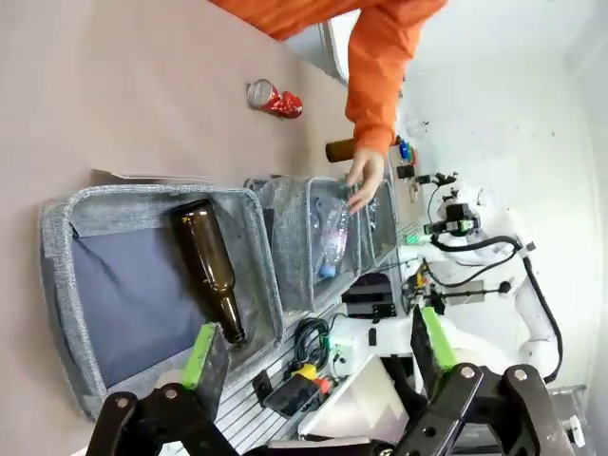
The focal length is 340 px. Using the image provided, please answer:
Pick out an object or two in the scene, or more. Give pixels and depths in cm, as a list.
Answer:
- red can (276,98): 58.0 cm

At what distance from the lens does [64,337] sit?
0.24 metres

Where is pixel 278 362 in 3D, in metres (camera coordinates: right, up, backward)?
(-0.067, -0.331, -0.840)

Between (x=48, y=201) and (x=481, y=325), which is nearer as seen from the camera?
(x=48, y=201)

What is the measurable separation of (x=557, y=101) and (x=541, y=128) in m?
0.34

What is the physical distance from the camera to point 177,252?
1.361ft

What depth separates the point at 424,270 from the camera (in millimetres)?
2408

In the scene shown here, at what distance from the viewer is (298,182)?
0.53 metres

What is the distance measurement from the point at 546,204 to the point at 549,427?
12.014 ft

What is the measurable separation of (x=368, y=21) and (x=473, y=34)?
2741 millimetres

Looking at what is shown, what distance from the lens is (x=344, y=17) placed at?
1177 millimetres

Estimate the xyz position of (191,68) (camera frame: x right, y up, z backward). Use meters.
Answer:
(-0.170, 0.247, -0.459)

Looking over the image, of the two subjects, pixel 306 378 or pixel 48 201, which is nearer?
pixel 48 201

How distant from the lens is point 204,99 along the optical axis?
484mm

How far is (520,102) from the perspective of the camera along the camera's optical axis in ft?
9.00

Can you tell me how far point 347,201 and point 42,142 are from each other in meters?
0.62

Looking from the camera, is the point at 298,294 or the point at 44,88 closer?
the point at 44,88

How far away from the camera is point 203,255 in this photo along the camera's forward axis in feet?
1.31
